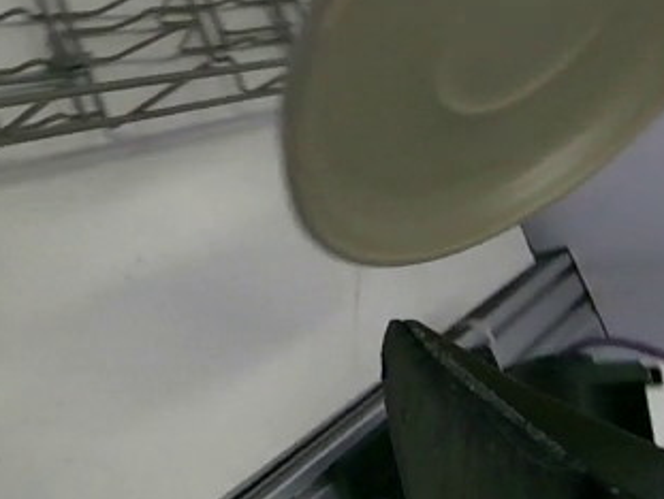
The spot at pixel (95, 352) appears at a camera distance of 16.5 in.
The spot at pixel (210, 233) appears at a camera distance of 19.6 in.
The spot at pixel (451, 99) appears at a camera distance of 8.3 in.
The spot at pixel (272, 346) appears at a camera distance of 20.2 in.
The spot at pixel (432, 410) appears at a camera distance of 4.9 in.
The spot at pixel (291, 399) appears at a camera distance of 20.2 in.
